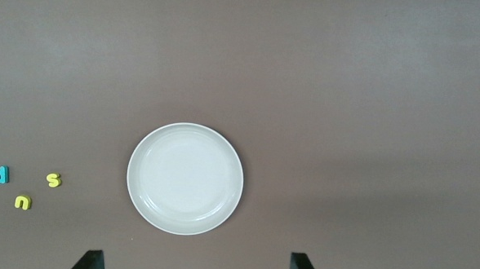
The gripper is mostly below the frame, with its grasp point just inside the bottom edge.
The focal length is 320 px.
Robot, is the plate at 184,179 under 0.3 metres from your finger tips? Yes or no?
no
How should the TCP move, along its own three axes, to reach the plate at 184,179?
left: 0.049 metres, then down: 0.047 metres, then forward: 0.391 metres
